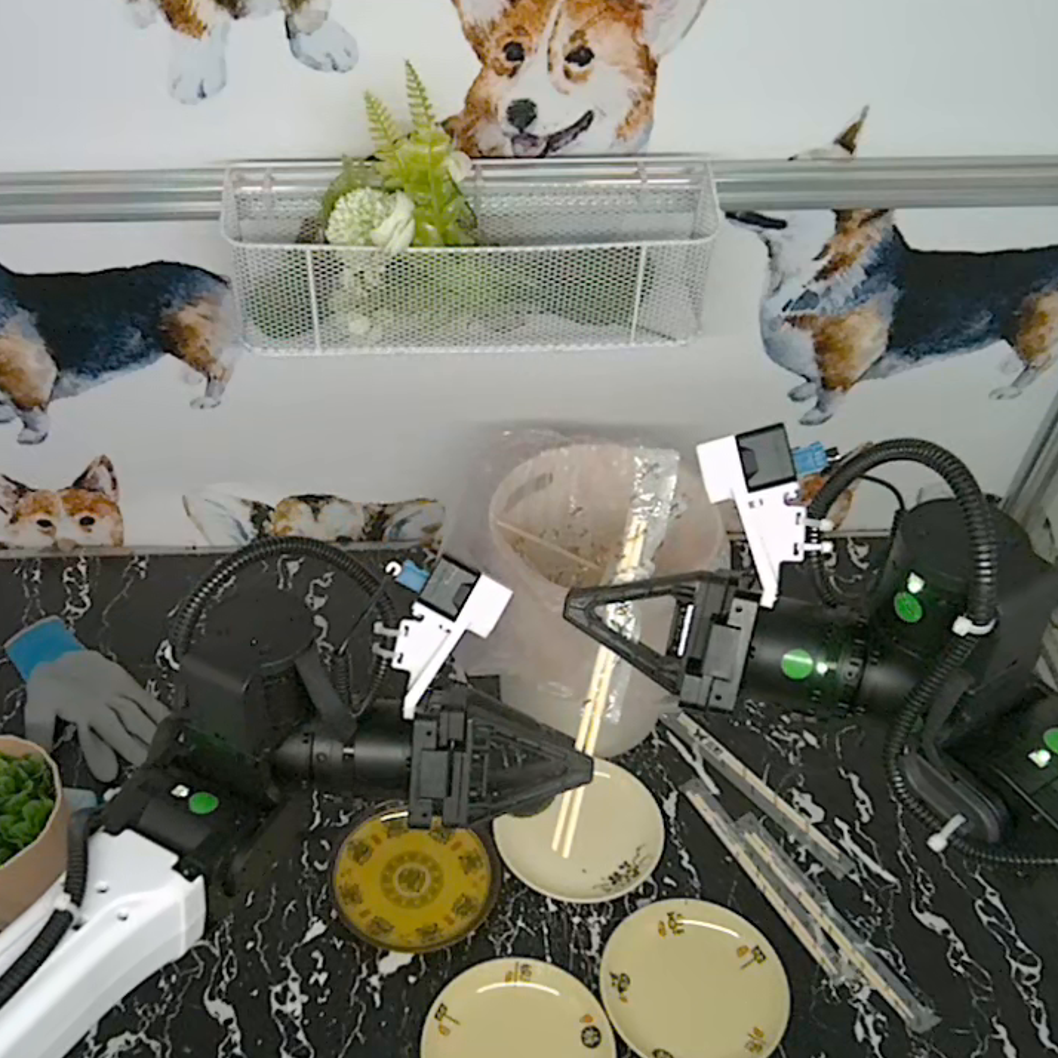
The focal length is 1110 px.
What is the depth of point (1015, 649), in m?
0.497
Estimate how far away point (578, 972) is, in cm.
91.7
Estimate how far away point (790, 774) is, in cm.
105.3
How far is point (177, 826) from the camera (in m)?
0.568
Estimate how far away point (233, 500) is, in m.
1.252
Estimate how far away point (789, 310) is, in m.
1.080
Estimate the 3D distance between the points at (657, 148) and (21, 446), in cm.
70.2
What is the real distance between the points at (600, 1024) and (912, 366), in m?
0.728
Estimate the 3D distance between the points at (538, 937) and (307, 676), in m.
0.477
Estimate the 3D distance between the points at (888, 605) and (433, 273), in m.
0.494
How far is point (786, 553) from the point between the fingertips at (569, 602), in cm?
11.8
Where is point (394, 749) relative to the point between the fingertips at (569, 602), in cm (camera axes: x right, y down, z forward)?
-9.7, 8.1, -0.4
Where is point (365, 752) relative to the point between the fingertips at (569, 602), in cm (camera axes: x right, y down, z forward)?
-11.4, 8.3, -0.4
